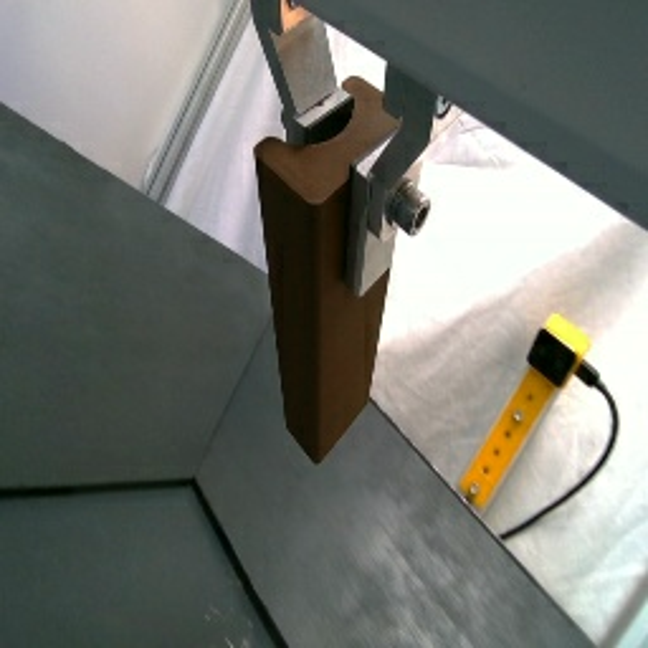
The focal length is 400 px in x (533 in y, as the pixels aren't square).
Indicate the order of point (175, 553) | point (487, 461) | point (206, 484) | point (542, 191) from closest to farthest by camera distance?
point (175, 553) → point (206, 484) → point (487, 461) → point (542, 191)

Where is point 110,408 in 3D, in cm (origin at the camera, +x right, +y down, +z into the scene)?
(-17.4, 5.2, 33.3)

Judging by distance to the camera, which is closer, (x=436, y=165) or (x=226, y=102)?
(x=436, y=165)

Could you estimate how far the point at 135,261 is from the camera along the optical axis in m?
0.37

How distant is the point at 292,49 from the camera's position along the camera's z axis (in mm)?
116

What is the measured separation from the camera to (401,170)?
0.10 meters

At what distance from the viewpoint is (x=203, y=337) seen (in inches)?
17.01

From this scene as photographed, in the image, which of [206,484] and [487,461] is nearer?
[206,484]

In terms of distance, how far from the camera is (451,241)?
0.55 m

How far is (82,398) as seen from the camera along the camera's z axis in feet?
1.03

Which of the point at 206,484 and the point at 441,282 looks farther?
the point at 441,282

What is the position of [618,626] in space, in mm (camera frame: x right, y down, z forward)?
(297, 222, 388)

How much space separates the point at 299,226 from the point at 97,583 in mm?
257

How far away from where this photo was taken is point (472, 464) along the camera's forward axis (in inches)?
17.95

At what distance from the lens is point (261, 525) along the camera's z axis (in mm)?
378

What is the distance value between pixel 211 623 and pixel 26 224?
0.875 ft

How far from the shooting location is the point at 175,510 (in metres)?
0.37

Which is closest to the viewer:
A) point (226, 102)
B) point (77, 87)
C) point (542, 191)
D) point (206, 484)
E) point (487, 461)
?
point (206, 484)

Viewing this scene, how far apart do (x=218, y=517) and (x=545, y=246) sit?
44.3cm

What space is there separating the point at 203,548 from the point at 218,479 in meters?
0.06

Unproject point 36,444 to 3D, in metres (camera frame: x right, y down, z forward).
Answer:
(-0.202, 0.064, 0.283)

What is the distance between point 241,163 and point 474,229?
1.506 ft

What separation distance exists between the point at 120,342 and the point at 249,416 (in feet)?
0.51
